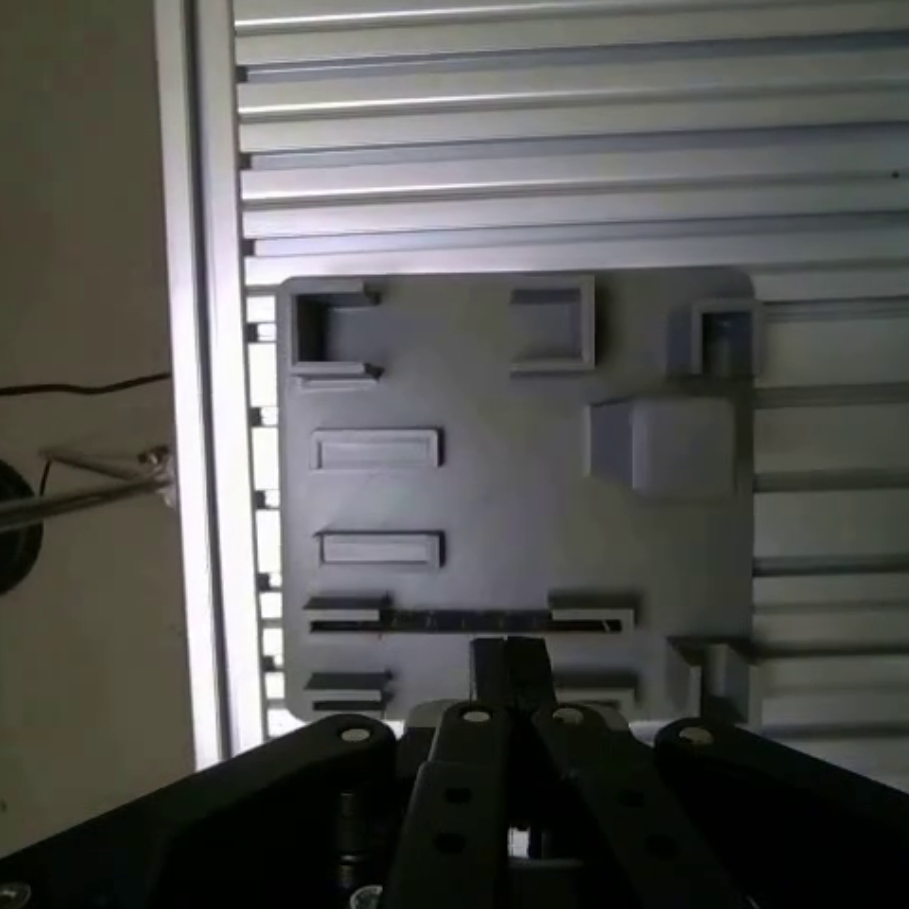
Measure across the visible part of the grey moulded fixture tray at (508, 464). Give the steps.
Actual size ≈ 21.6 cm
Edges: (280, 493), (750, 495)
Size in pixels = √((750 − 280)² + (495 − 493)²) = 470 px
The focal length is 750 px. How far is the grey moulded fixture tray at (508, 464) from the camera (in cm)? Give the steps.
Depth = focal length × actual size ÷ size in pixels = 750 × 21.6 ÷ 470 = 34.5 cm
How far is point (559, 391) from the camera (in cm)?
33.9
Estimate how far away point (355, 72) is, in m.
0.343
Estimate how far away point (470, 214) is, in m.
0.344
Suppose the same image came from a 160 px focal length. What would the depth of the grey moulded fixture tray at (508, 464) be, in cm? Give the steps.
Depth = focal length × actual size ÷ size in pixels = 160 × 21.6 ÷ 470 = 7.4 cm
